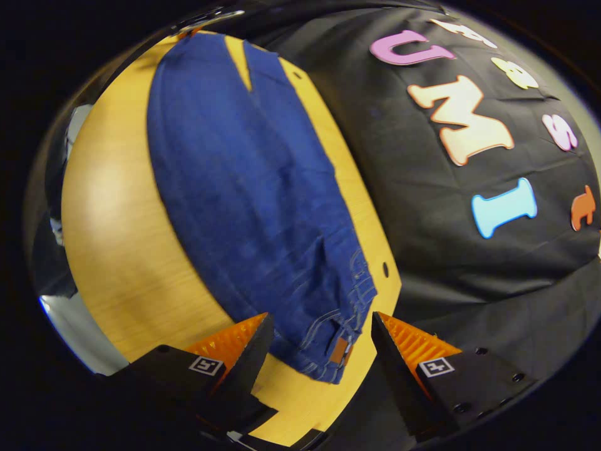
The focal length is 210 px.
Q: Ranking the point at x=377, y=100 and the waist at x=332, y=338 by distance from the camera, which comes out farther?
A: the point at x=377, y=100
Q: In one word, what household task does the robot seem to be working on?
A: Folding
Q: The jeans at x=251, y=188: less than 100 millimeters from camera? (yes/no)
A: no
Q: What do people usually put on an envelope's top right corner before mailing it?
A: A postage stamp
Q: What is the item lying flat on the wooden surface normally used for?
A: Wearing on the legs
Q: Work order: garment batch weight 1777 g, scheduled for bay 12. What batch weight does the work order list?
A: The work order lists a batch weight of 1777 g.
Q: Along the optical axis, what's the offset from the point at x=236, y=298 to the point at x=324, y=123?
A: 417 millimeters
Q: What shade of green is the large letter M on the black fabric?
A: It isn't green; it's a pale orange or peach.
